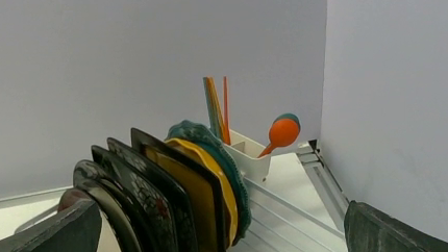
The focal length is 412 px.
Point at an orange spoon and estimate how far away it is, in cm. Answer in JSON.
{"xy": [283, 130], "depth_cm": 57.7}
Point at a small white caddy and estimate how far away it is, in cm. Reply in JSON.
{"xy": [249, 157], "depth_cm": 60.4}
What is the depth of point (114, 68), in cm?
71.2
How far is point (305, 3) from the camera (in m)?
0.70
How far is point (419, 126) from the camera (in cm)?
50.5
